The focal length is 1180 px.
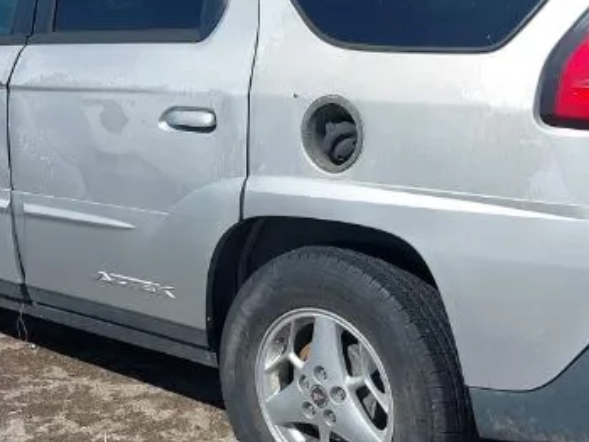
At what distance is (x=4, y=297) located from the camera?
4.24m

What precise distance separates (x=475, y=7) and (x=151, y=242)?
4.16ft

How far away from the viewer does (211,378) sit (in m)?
4.44

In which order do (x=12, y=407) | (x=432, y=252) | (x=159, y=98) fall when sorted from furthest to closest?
1. (x=12, y=407)
2. (x=159, y=98)
3. (x=432, y=252)

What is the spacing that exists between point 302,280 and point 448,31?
30.2 inches

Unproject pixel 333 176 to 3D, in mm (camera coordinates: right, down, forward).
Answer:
(101, -117, 3075)

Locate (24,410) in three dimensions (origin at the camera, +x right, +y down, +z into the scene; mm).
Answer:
(-936, 657, 4099)

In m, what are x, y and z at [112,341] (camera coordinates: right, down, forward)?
(-0.74, 0.49, 4.81)

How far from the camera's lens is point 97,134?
3.67 m

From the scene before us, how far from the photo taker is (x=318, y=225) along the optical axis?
3.21 metres

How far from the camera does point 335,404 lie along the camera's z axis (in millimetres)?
3208

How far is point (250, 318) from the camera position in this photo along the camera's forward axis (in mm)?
3310

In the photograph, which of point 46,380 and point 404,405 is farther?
point 46,380

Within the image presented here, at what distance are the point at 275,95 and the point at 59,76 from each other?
940 mm

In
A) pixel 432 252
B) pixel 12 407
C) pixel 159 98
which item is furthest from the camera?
pixel 12 407

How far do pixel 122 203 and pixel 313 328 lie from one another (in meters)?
0.76

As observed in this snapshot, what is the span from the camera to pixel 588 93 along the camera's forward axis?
2686 mm

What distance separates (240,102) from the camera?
326 cm

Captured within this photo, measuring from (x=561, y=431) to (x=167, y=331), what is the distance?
4.35 feet

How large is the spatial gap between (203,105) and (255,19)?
0.95 feet

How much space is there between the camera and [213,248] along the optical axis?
341 cm

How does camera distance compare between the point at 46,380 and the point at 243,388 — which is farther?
the point at 46,380

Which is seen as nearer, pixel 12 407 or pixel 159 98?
pixel 159 98
